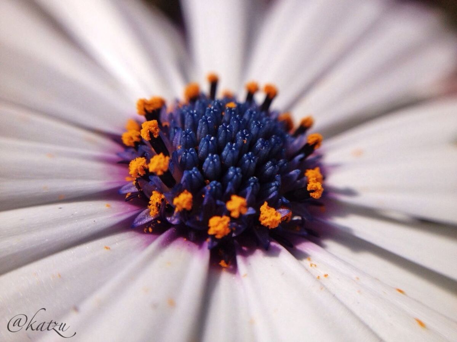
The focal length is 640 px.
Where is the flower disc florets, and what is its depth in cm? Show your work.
Pixel: (222, 168)
Endpoints: (126, 149), (322, 190)
Size in pixels = √((322 − 126)² + (190 − 149)²) = 200 px
Physical size ≈ 1.3 cm
Distance = focal length × physical size / size in pixels = 640 × 1.3 / 200 = 4.2 cm
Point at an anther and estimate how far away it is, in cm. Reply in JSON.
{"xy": [269, 96], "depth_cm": 5.0}
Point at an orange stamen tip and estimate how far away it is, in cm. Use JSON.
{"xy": [149, 105], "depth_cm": 4.6}
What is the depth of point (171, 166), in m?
0.04
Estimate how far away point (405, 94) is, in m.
0.06
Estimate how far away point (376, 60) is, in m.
0.06
